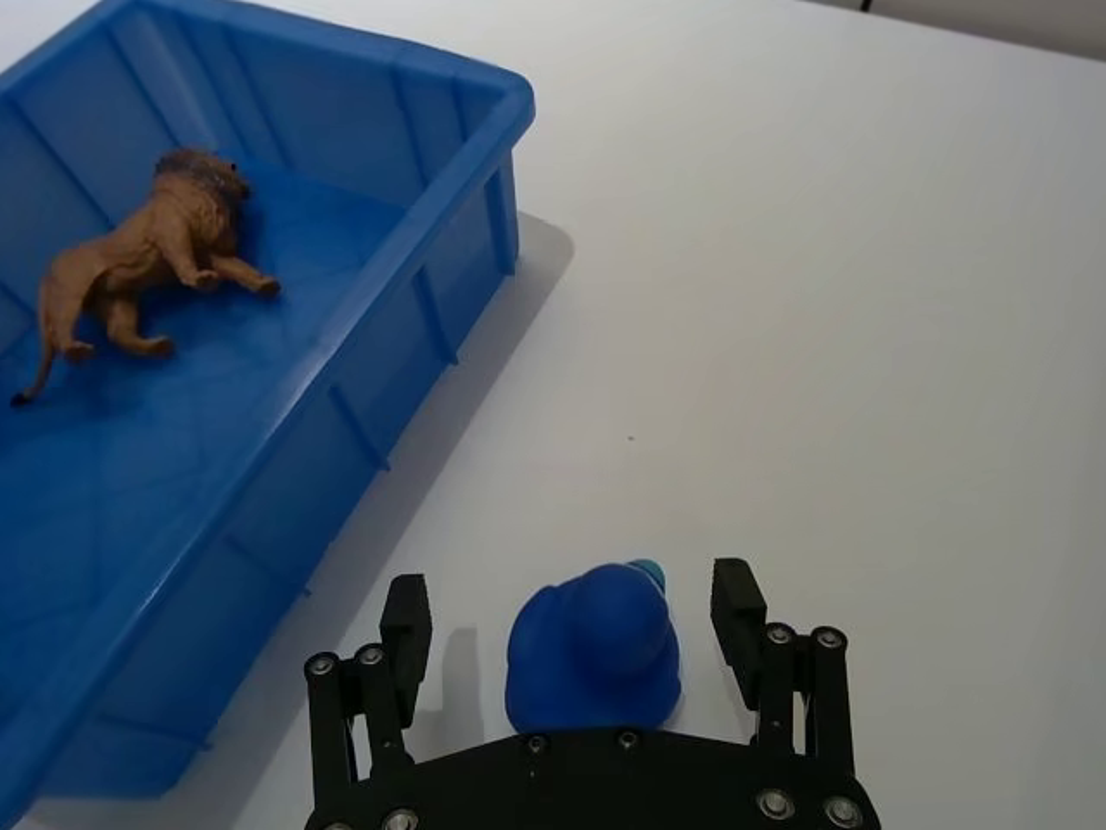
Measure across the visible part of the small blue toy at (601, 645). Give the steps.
Physical span: about 4.4 cm
Edge pixels: (507, 649), (678, 643)
Span in pixels = sqrt((678 - 507)^2 + (649 - 643)^2) = 171 px
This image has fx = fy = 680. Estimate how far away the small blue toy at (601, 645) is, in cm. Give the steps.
Depth = focal length * physical span / span in pixels = 680 * 4.4 / 171 = 17.5 cm
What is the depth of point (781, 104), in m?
0.323
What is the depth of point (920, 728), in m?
0.187
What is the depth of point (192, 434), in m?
0.236
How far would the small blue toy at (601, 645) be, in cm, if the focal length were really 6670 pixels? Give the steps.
Depth = focal length * physical span / span in pixels = 6670 * 4.4 / 171 = 171.6 cm
